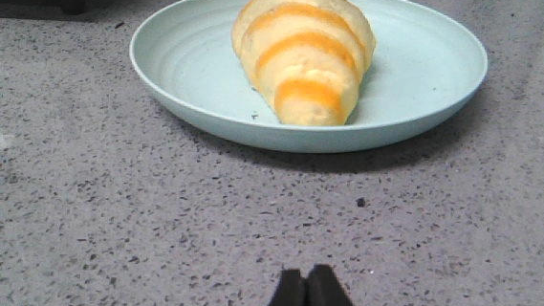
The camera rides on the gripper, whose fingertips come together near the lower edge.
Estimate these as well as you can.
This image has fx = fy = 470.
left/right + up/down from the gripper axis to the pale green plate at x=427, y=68 Move the gripper 78 millimeters right and 30 millimeters up.
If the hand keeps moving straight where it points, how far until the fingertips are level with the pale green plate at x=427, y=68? Approx. 205 millimeters.
